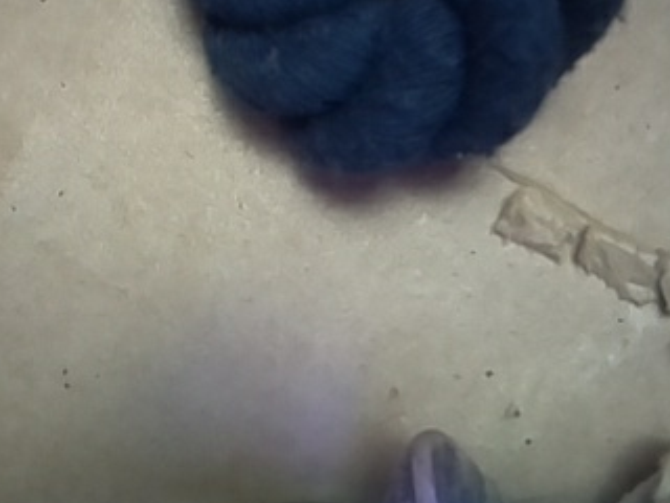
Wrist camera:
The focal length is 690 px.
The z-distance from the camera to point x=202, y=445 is 3.0 inches.
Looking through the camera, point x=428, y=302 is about 3.2 inches away.
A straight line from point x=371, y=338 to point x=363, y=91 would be 1.1 inches long.
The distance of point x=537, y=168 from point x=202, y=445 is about 2.0 inches.
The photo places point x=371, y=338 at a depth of 3.1 inches.
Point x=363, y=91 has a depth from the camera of 2.7 inches.
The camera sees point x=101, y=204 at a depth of 3.0 inches.
